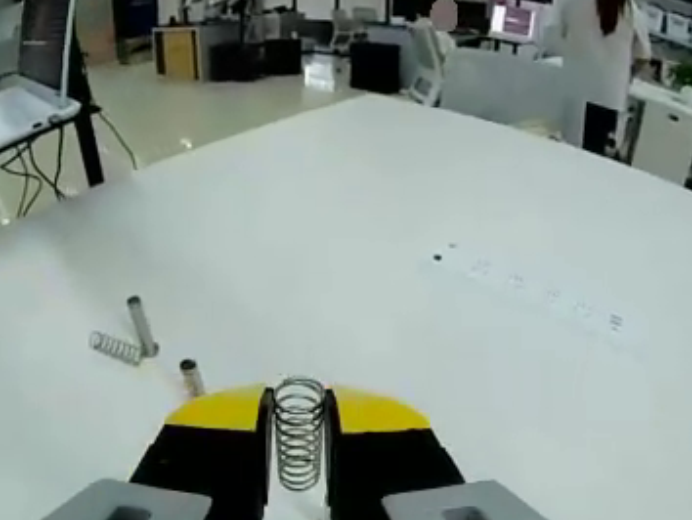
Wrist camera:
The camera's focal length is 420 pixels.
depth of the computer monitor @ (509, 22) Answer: Depth: 269.4cm.
